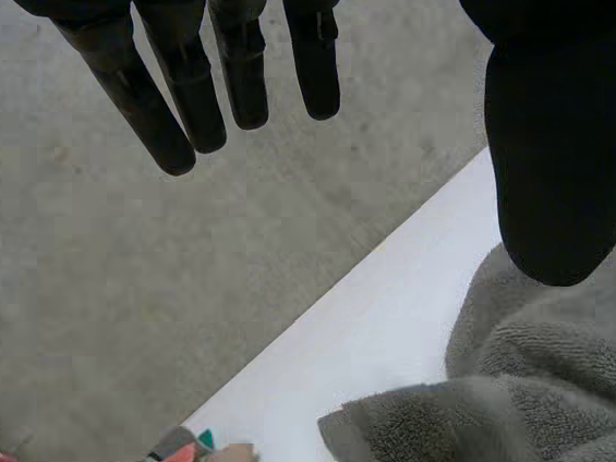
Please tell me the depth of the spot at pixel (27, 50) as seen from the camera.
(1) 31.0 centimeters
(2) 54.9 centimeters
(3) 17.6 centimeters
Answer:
(2) 54.9 centimeters
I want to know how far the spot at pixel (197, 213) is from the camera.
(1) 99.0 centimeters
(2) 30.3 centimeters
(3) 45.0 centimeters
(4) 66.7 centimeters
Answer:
(4) 66.7 centimeters
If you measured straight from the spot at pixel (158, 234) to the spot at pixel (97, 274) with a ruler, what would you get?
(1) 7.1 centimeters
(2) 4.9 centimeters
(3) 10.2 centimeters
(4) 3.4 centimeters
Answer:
(3) 10.2 centimeters
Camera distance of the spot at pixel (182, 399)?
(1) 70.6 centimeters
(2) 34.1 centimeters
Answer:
(1) 70.6 centimeters
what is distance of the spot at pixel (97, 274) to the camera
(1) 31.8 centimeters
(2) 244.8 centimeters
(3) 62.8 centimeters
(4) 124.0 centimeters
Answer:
(3) 62.8 centimeters
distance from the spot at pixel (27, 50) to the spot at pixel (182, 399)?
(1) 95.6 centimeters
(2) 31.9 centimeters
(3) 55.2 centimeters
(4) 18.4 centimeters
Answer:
(3) 55.2 centimeters
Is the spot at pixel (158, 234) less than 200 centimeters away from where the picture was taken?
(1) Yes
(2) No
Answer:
(1) Yes
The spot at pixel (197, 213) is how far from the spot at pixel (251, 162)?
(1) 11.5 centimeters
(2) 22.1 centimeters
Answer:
(1) 11.5 centimeters
